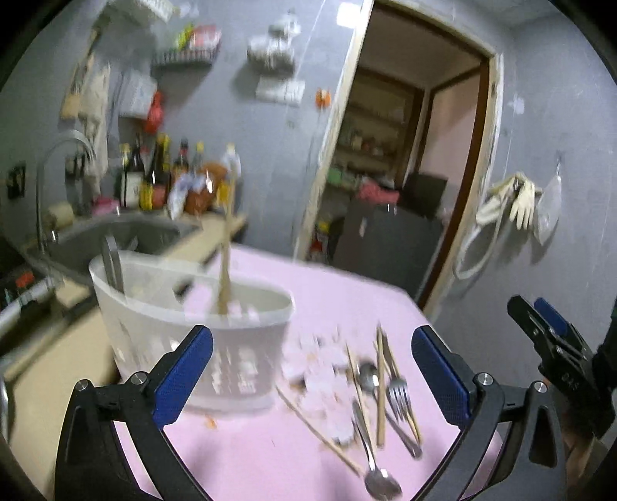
Prompt: Has the fork seen at (399, 393) got more than 43 centimetres of space between it and the camera?
Response: No.

Prompt: Has the white slotted utensil holder seen at (241, 360) got more than 30 centimetres of space between it and the camera?
Response: No.

Prompt: Has the pink tablecloth seen at (269, 455) got more than 10 centimetres of space between it and the camera?
Response: Yes.

Prompt: Has the metal utensil seen at (111, 266) got more than 30 centimetres of space between it and the camera?
Response: No.

Prompt: Has the surface at (260, 370) got more than 8 centimetres of space between it and the camera?
Response: Yes.

Prompt: Has the surface at (314, 323) got more than 50 centimetres of space between it and the camera?
Response: No.

